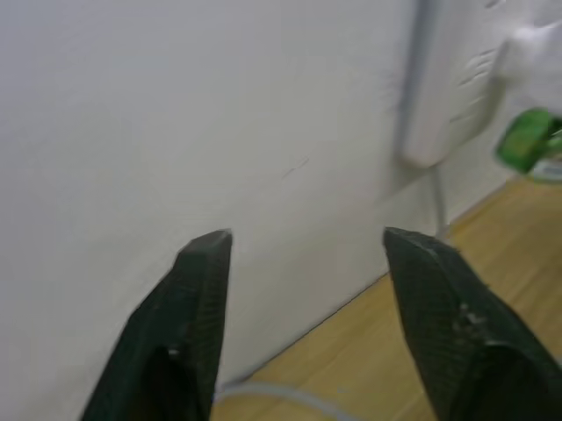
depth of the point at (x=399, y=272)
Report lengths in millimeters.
Somewhere near 88 mm.

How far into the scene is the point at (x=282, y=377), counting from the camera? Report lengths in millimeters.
That's 309 mm.

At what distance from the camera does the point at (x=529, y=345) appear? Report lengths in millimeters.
58 mm, roughly.

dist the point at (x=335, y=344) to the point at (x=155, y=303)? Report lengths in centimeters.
About 29.7 cm.

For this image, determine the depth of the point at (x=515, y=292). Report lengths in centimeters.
Maybe 35.7 cm.

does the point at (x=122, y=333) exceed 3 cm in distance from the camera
Yes.

